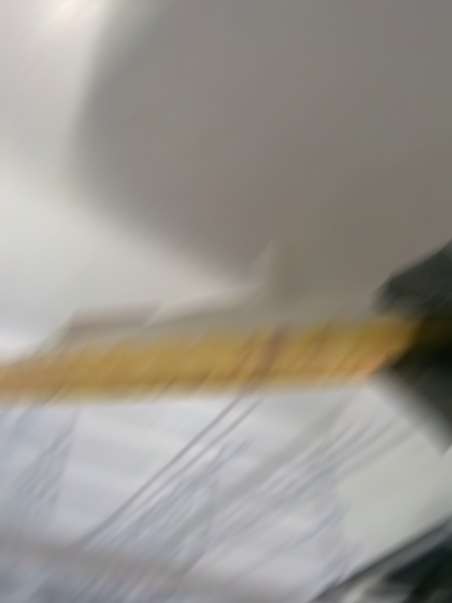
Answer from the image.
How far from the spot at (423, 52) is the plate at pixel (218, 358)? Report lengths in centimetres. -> 15.9cm
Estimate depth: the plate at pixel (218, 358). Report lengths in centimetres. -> 12.7cm
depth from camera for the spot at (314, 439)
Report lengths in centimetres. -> 45.2cm
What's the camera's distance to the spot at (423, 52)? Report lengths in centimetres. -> 23.7cm
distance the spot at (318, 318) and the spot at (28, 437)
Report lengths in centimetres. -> 38.5cm
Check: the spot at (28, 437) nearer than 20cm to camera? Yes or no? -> no
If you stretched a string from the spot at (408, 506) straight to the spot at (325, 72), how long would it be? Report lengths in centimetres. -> 37.3cm
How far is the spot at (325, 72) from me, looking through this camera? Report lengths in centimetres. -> 24.7cm
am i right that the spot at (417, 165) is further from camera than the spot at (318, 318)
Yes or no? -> yes
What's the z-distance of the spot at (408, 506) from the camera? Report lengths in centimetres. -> 52.4cm
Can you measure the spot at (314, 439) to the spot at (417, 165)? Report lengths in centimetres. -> 22.7cm
